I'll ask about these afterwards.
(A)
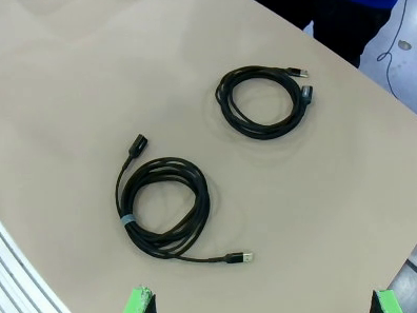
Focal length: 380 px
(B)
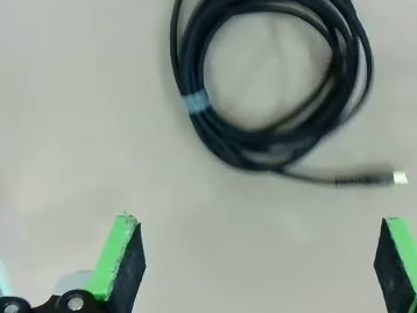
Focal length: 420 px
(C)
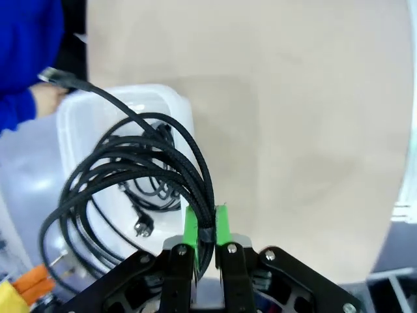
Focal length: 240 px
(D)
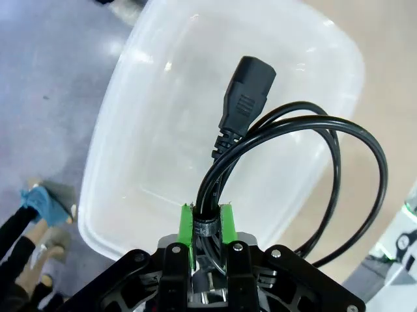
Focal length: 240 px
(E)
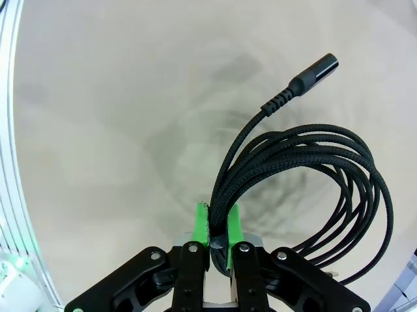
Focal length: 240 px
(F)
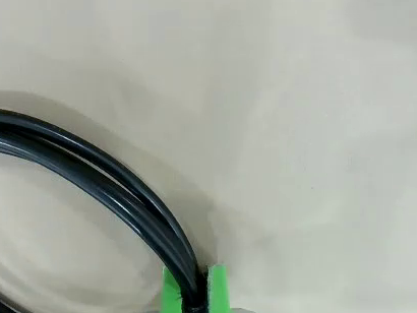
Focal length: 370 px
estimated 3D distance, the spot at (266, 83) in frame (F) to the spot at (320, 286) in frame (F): 10 cm
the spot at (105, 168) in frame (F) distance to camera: 13 cm
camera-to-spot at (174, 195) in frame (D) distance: 34 cm
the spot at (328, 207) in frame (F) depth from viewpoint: 15 cm
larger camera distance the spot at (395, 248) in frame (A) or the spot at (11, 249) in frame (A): the spot at (11, 249) in frame (A)
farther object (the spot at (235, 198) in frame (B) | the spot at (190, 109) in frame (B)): the spot at (235, 198) in frame (B)
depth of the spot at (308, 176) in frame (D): 23 cm
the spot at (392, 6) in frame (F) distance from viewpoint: 13 cm
